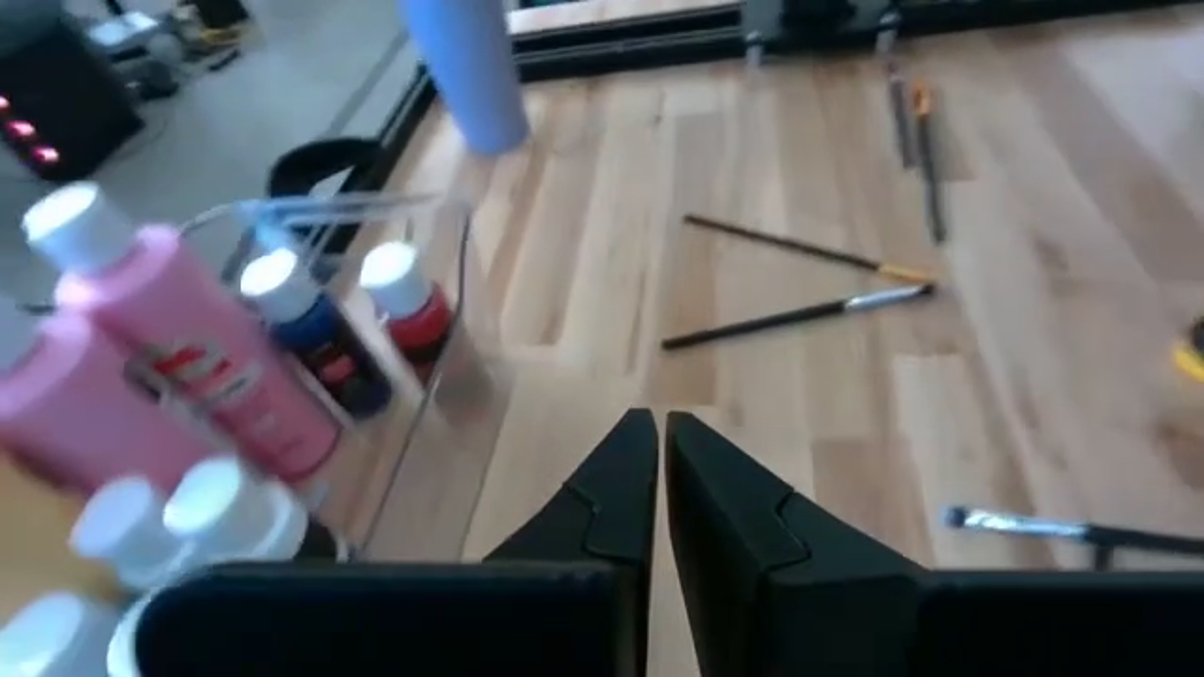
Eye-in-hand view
the blue bottle at column 311, row 330 end-to-end length (mm)	102
distance from the white cap at column 78, row 228 to the blue bottle at column 311, row 330 (mm)	97
estimated width of the white cap at column 78, row 228 (mm)	33
the blue bottle at column 311, row 330 physical width (mm)	30
